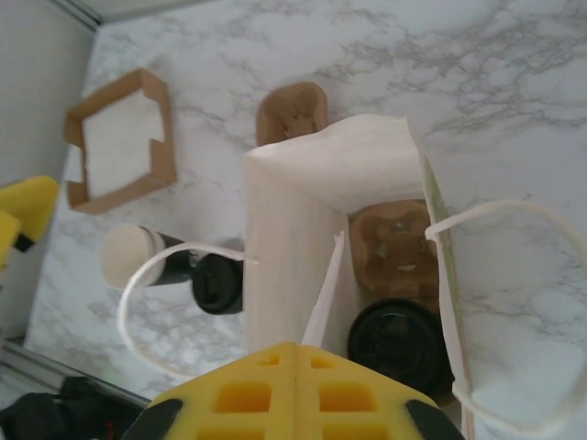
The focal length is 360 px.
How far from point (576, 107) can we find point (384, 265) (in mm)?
272

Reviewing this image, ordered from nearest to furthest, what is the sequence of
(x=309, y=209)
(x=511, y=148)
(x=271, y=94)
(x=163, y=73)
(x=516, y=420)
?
(x=309, y=209) → (x=516, y=420) → (x=511, y=148) → (x=271, y=94) → (x=163, y=73)

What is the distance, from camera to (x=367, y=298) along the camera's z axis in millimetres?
421

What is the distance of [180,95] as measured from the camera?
65.4cm

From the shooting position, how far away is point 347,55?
52.5cm

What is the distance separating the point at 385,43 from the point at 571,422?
0.493 meters

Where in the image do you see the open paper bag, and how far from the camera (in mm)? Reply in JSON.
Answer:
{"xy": [284, 238], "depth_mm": 281}

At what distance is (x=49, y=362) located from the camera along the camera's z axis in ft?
2.227

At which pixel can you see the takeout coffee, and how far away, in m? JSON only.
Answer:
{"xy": [399, 335], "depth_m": 0.304}

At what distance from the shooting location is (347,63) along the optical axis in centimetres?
52.2

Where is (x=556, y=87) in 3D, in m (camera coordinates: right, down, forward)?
(0.298, -0.154, 0.406)

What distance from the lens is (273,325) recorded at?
25.2 cm

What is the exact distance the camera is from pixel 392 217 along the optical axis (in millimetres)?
414

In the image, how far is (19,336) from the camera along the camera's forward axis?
76.2cm

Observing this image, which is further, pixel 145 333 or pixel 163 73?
pixel 163 73

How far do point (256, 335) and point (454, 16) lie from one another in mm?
478

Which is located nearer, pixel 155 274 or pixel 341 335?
pixel 341 335

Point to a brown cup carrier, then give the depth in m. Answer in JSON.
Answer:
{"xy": [394, 243], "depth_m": 0.435}

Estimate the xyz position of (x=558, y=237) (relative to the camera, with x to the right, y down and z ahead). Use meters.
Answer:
(0.283, 0.016, 0.381)

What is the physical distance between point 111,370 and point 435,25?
2.398ft
